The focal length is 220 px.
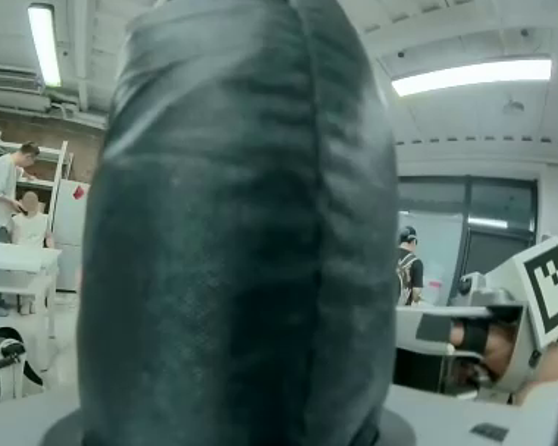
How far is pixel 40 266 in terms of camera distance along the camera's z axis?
2.407 ft

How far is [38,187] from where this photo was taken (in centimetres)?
162.9

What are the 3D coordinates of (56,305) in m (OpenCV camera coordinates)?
(-2.347, 0.812, 1.497)

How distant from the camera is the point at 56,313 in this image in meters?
1.37

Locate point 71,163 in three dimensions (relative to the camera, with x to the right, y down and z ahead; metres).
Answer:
(-2.640, -0.934, 2.133)

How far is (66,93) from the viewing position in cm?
183.3

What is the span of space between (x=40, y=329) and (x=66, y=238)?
155.9 cm

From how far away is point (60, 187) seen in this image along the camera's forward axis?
1.77m

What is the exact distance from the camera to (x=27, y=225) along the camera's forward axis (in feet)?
4.08

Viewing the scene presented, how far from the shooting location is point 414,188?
3090mm

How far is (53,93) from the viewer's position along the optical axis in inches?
65.16

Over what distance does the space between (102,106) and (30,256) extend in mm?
2557

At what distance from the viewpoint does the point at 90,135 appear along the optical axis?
230.3 centimetres

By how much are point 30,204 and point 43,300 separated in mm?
1258

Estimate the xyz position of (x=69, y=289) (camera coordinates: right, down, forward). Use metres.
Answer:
(-2.475, 0.721, 1.816)
